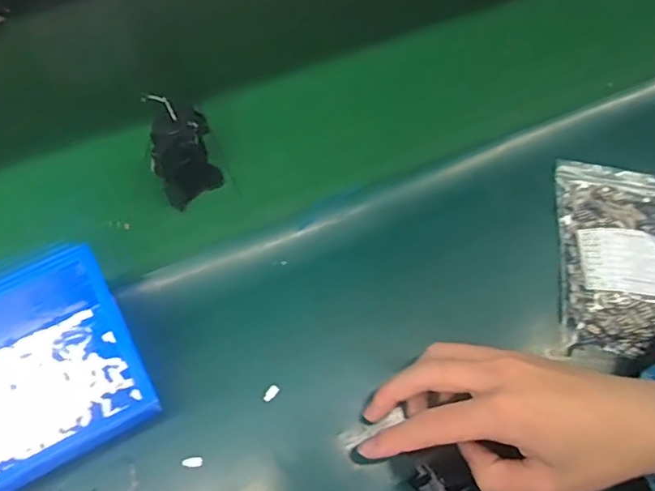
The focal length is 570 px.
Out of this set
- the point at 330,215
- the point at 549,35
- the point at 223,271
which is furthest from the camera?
the point at 549,35

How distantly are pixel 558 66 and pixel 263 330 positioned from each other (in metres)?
0.92

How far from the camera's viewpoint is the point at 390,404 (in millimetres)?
353

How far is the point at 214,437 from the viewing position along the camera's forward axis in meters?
0.36

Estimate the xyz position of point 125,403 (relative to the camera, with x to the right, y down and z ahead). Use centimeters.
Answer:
(-13.1, 10.2, 36.2)

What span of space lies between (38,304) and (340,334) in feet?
0.68

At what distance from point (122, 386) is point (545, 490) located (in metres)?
0.26

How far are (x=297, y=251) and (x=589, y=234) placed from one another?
217 mm

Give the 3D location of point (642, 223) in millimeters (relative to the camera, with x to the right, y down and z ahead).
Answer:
(240, -17, 439)

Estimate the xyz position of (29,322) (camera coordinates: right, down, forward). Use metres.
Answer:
(-0.201, 0.052, 0.376)

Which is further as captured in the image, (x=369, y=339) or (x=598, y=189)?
(x=598, y=189)

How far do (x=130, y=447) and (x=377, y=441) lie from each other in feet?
0.51

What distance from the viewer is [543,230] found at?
44.4 centimetres

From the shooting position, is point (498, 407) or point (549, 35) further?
point (549, 35)

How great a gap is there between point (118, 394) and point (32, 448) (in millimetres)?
59

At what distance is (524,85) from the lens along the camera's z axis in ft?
3.88

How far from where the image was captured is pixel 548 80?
3.695ft

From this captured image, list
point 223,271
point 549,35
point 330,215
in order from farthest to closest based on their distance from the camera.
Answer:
point 549,35, point 330,215, point 223,271

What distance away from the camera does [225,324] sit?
1.262 feet

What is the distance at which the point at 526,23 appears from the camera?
1.05 m

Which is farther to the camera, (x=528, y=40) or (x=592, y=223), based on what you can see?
(x=528, y=40)

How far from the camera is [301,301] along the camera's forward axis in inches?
15.69

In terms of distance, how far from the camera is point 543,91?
1164mm
